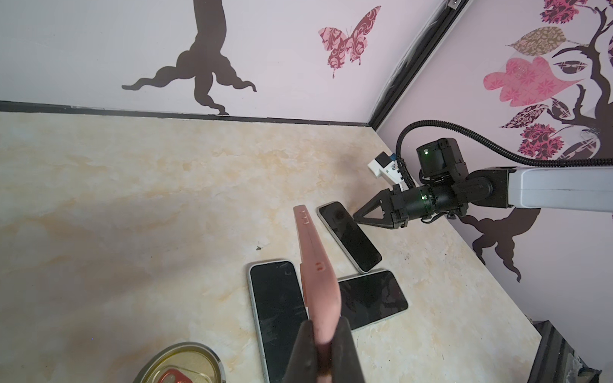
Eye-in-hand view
| pixel <89, 145> distance from lens (meters) | 0.392 |
| pixel <260, 132> distance from lens (meters) | 0.590 |
| pixel <561, 365> distance from lens (meters) | 0.526 |
| pixel <26, 196> distance from lens (meters) | 0.319 |
| pixel <409, 25> distance from lens (meters) | 0.704 |
| pixel <80, 154> distance from lens (meters) | 0.378 |
